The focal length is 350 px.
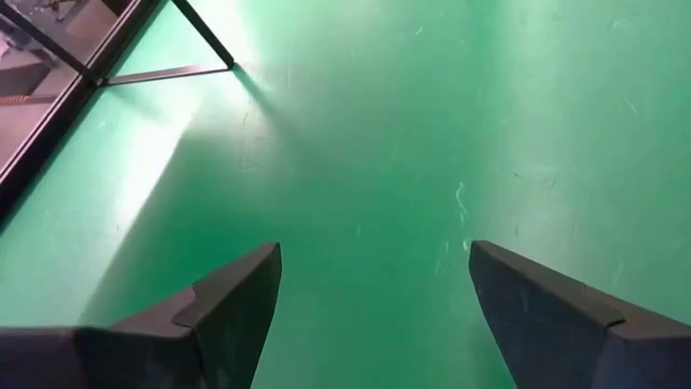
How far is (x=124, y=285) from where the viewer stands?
0.735 ft

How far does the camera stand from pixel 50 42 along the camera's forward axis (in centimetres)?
34.9

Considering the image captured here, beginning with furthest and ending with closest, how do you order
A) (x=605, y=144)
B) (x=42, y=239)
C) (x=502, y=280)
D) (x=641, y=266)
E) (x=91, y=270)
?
(x=42, y=239), (x=91, y=270), (x=605, y=144), (x=641, y=266), (x=502, y=280)

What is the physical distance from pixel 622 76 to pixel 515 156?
0.214ft

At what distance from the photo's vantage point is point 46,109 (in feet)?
1.218

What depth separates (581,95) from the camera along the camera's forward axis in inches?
6.75

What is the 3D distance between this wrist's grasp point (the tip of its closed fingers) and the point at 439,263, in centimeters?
5.8

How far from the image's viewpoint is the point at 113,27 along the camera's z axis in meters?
0.419

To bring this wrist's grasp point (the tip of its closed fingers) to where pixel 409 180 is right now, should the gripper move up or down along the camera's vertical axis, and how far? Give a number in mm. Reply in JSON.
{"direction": "up", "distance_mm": 28}

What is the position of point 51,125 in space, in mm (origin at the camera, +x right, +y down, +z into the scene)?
(-309, -75, 360)

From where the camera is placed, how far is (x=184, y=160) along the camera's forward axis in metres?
0.265

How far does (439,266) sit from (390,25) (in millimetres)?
183

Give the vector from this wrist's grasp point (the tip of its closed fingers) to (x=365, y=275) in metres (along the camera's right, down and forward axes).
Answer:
(-0.002, 0.018, 0.058)

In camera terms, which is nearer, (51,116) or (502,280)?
(502,280)

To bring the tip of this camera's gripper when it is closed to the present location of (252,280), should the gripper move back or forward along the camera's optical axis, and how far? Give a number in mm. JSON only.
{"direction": "back", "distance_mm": 28}

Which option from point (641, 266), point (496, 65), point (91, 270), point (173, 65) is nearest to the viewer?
point (641, 266)

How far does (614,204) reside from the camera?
0.142m

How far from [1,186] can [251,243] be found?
0.994 ft

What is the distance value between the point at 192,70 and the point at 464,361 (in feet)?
1.074

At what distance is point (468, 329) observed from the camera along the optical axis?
0.460ft

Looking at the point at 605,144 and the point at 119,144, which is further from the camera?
the point at 119,144

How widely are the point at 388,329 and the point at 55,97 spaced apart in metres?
0.437

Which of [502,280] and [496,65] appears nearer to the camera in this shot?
[502,280]

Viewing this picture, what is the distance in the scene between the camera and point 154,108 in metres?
0.321

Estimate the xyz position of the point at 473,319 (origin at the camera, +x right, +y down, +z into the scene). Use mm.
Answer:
(51, 49, 141)

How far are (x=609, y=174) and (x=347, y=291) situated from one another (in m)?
0.127

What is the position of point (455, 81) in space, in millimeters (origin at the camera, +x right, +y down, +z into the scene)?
(63, -68, 205)
